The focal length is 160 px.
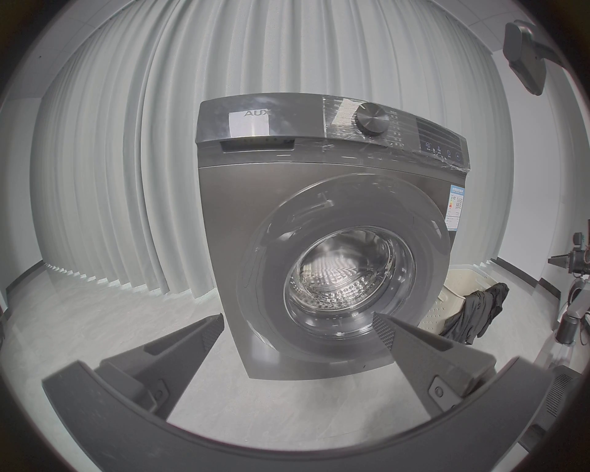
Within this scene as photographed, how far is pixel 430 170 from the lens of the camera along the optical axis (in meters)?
0.245

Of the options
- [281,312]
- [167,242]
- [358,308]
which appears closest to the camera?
[281,312]

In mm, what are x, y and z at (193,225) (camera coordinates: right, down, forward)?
(-566, -61, 800)

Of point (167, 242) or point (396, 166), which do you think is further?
point (167, 242)

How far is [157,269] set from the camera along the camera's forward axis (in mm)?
796

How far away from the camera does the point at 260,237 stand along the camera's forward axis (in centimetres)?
25.0

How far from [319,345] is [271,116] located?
50.4cm

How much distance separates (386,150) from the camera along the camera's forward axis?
0.761 feet

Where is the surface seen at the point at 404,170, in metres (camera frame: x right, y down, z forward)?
(0.202, -0.120, 0.246)

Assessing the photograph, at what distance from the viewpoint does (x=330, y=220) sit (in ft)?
0.847

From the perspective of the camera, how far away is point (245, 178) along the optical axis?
247mm

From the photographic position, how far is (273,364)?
1.393 feet

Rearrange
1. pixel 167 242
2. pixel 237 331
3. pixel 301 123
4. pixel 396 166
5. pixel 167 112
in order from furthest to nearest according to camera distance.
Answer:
1. pixel 167 242
2. pixel 167 112
3. pixel 237 331
4. pixel 396 166
5. pixel 301 123

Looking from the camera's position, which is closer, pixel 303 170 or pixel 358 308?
pixel 303 170

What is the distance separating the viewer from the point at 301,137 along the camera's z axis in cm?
22.2

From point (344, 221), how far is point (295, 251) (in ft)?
0.326

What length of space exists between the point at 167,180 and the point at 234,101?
0.752 m

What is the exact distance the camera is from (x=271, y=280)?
0.290 m

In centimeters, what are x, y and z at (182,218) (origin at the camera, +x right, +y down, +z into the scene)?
(-60.7, -9.2, 75.5)

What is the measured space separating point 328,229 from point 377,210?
0.292 ft

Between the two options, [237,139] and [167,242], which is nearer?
[237,139]

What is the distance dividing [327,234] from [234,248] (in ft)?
0.565

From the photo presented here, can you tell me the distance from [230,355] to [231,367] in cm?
6.4
